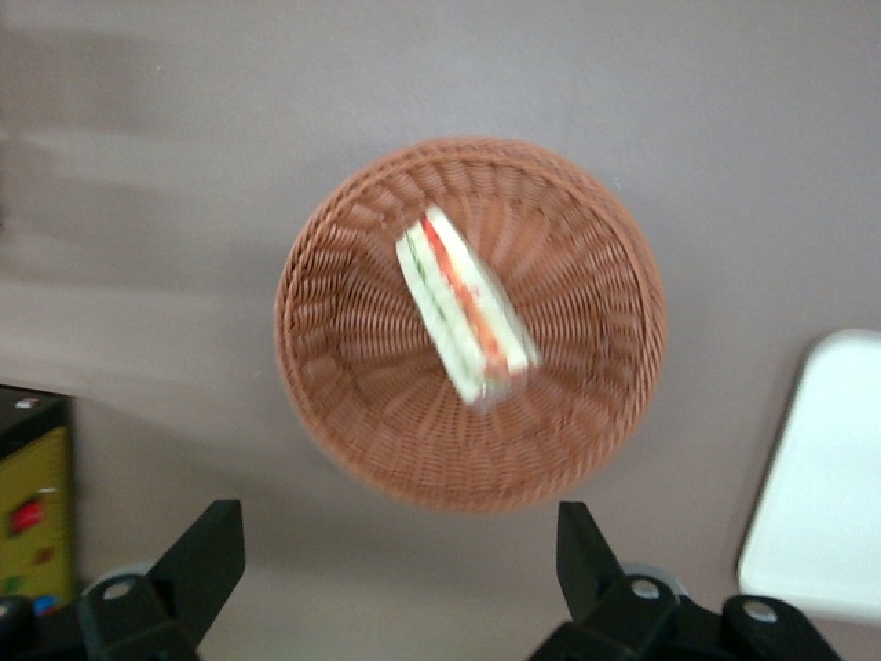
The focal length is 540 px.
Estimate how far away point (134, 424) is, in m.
0.490
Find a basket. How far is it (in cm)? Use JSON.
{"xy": [332, 357], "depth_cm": 44.7}
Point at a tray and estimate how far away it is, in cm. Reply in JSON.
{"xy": [825, 482], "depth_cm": 48.1}
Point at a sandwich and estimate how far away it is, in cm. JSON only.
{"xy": [465, 306], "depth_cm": 34.6}
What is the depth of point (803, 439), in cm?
47.0
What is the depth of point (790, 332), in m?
0.445
